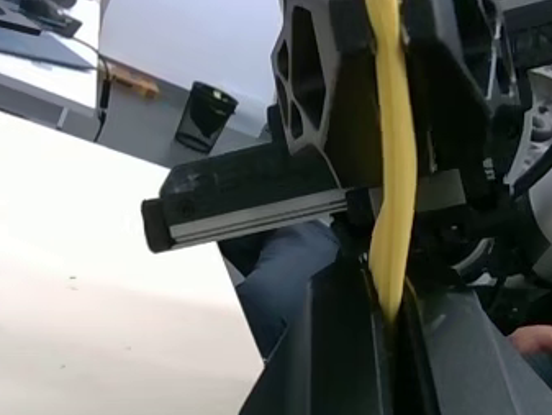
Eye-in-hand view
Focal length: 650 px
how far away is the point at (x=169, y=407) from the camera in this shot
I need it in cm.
Its depth is about 34.5 centimetres.
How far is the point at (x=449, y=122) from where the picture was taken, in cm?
Estimated at 8.1 centimetres.
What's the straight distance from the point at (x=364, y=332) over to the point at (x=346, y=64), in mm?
I'd say 30 millimetres.
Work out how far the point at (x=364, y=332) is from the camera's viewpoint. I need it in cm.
It's about 7.0 centimetres away.
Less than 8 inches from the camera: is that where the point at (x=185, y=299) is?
No
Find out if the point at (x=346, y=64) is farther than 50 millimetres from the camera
Yes
